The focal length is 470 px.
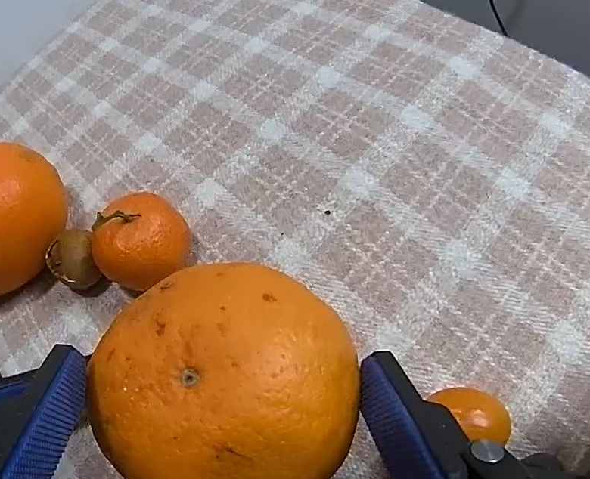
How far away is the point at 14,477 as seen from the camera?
62 mm

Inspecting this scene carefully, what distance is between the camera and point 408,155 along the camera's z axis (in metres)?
0.179

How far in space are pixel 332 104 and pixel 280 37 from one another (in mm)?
60

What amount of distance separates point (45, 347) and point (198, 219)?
3.36 inches

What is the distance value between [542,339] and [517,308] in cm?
1.4

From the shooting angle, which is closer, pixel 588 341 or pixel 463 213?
pixel 588 341

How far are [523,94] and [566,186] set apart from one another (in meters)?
0.048

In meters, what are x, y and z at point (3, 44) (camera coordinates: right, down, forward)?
(-0.207, -0.145, 0.269)

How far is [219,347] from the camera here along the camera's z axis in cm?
9.9

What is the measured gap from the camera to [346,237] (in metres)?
0.169

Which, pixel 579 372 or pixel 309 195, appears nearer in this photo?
pixel 579 372

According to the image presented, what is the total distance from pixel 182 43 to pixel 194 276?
0.597 ft

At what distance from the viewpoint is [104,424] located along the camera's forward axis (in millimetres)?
100

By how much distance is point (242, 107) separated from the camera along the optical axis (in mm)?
210

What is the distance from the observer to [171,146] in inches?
8.22

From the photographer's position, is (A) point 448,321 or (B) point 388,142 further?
(B) point 388,142

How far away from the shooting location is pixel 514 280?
149 mm

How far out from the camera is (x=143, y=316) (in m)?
0.109

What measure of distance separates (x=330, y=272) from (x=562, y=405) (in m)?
0.095

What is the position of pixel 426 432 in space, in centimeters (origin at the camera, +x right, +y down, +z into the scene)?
(2.7, 3.7, 8.4)

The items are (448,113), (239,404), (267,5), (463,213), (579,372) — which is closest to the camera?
(239,404)

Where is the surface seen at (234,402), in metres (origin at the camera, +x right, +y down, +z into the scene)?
(-0.012, 0.034, 0.093)

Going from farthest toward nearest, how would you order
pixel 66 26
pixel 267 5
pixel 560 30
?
pixel 560 30, pixel 66 26, pixel 267 5
